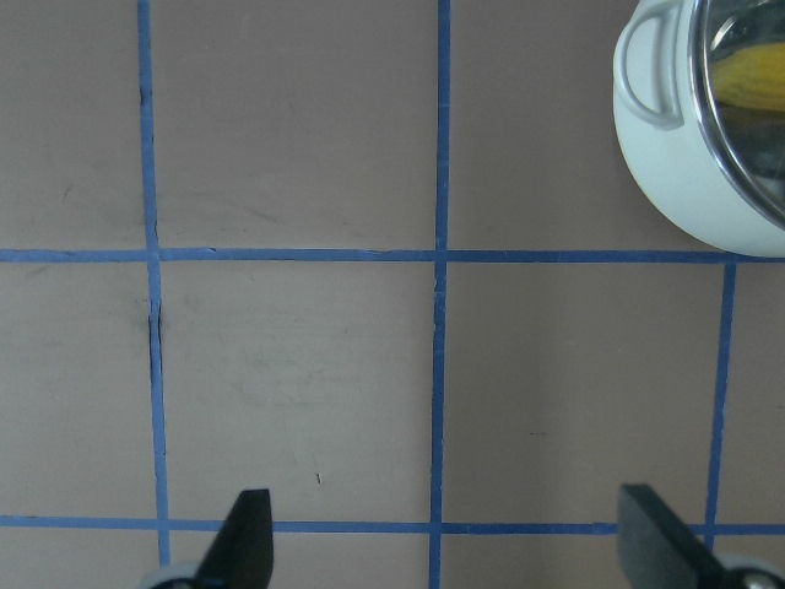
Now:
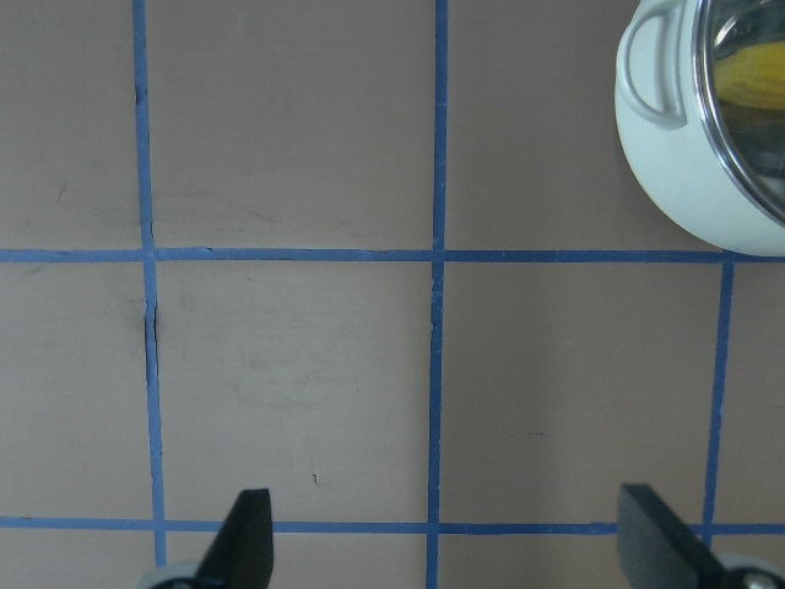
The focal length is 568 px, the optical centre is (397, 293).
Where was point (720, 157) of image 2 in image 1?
[717, 158]
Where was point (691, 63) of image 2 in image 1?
[687, 64]
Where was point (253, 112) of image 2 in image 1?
[256, 113]
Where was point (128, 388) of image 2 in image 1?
[132, 387]
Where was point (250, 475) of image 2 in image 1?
[254, 474]
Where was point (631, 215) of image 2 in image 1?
[632, 215]
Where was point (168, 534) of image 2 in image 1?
[172, 533]
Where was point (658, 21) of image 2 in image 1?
[655, 22]
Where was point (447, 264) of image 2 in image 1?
[449, 264]
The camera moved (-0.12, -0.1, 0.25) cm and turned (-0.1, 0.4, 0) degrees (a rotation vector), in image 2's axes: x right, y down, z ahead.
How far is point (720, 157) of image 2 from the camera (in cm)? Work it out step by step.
In image 1: (717, 158)
Lens distortion: small
Without the rotation = (717, 158) rotated by (0.1, -0.4, 0) degrees = (712, 157)
Shift in x = 712 - 720 = -8 px, too small to triangulate
Estimated depth ≈ 32.7 cm
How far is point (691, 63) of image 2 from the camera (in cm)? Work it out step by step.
In image 1: (687, 64)
Lens distortion: small
Without the rotation = (687, 64) rotated by (0.1, -0.4, 0) degrees = (682, 64)
Shift in x = 682 - 691 = -9 px, too small to triangulate
Estimated depth ≈ 32.2 cm
